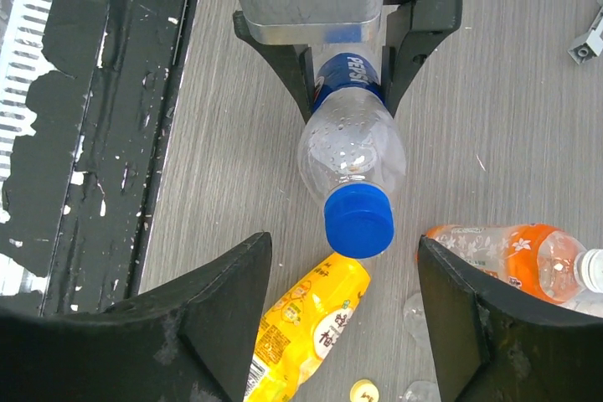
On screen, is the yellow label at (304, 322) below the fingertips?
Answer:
yes
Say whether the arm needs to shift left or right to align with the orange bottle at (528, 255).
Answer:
right
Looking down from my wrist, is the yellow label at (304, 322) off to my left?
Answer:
yes
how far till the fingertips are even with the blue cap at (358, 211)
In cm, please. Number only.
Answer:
1.0
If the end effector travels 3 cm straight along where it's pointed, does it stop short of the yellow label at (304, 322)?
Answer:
yes
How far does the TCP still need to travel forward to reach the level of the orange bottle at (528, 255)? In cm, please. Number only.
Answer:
6.5
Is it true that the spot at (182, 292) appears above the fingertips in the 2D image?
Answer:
no
